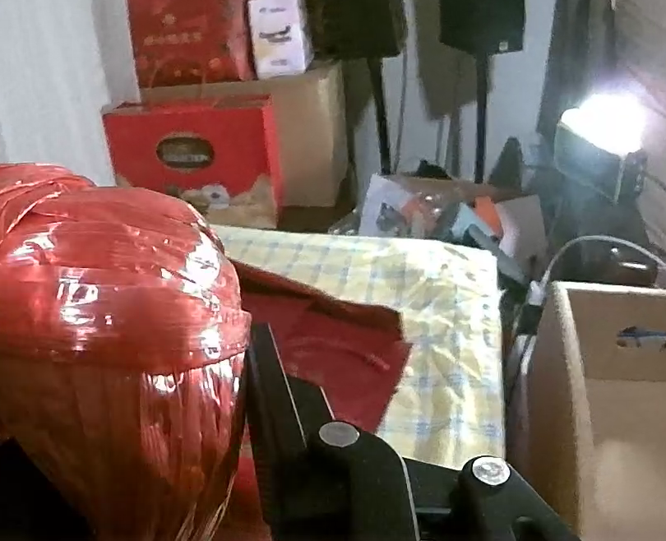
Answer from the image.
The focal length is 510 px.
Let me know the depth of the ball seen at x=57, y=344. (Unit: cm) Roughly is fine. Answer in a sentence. In camera coordinates, the ball seen at x=57, y=344 has a depth of 6 cm.
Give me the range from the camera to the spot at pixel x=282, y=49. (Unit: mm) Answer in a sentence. In this image, the depth of the spot at pixel x=282, y=49 is roughly 898 mm.
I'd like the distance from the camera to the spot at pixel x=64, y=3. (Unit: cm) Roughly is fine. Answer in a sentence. Relative to the camera, the spot at pixel x=64, y=3 sits at a depth of 67 cm.
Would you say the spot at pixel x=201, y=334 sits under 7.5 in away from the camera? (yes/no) yes
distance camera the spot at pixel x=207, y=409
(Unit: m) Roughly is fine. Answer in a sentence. In camera coordinates, the spot at pixel x=207, y=409 has a depth of 0.08 m.
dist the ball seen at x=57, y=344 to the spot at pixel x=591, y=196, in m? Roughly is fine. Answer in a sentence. The ball seen at x=57, y=344 and the spot at pixel x=591, y=196 sit about 0.77 m from each other.
